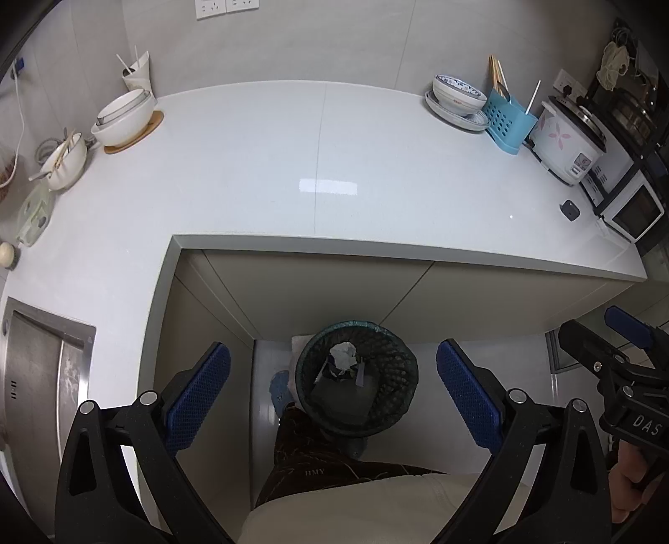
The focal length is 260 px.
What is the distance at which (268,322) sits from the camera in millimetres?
737

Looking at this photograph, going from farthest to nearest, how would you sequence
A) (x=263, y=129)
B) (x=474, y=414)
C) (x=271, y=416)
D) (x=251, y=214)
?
1. (x=271, y=416)
2. (x=263, y=129)
3. (x=251, y=214)
4. (x=474, y=414)

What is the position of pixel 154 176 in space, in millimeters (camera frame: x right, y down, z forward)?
(-324, -181, 363)

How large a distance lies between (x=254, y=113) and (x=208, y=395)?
56.3 cm

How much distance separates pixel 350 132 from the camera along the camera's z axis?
446 mm

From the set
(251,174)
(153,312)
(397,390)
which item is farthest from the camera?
(397,390)

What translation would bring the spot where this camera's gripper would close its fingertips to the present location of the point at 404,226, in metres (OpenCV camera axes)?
(0.103, -0.104, 0.217)

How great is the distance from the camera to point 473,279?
46.3 centimetres

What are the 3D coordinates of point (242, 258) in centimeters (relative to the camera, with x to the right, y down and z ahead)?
(-14.8, -2.8, 40.7)

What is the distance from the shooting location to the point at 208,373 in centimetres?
8.6

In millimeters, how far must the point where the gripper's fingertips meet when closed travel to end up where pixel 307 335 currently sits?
751

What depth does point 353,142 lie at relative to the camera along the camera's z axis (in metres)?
0.429

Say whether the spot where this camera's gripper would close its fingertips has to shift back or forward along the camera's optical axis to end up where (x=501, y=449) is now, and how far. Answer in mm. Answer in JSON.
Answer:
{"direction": "back", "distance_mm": 86}

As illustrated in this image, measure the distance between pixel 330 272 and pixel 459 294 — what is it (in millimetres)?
314

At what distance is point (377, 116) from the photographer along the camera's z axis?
0.490 metres

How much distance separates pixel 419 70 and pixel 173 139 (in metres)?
0.651

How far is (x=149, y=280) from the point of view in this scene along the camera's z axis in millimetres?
278

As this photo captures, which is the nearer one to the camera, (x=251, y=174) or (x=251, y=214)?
(x=251, y=214)

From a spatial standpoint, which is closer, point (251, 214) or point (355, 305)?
point (251, 214)

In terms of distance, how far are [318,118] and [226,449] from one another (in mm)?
876

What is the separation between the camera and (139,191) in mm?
345

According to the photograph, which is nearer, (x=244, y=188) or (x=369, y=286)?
(x=244, y=188)

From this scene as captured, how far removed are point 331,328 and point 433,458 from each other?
2.844 feet

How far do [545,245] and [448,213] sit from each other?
0.790ft

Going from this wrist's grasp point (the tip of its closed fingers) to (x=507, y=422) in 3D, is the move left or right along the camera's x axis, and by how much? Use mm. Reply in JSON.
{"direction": "right", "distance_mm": 55}

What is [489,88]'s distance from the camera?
1.676 ft

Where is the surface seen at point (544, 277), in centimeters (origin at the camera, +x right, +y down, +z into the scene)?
(49.1, 0.5, 44.4)
